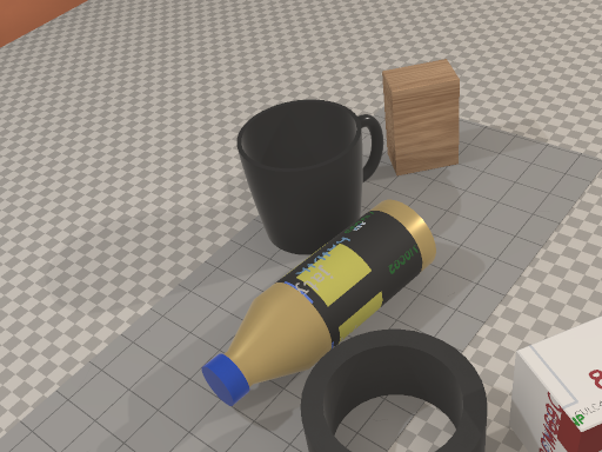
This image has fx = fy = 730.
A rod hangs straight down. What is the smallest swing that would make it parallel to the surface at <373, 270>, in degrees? 42
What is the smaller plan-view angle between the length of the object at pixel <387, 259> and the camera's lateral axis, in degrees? 44
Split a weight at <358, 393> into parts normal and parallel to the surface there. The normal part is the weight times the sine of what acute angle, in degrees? 0
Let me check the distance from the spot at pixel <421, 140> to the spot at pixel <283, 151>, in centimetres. 11.5
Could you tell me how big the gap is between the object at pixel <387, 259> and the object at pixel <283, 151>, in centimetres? 1.7
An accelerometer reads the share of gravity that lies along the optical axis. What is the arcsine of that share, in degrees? 41
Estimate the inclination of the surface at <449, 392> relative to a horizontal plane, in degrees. 90
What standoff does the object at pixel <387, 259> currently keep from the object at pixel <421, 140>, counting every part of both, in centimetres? 8.7
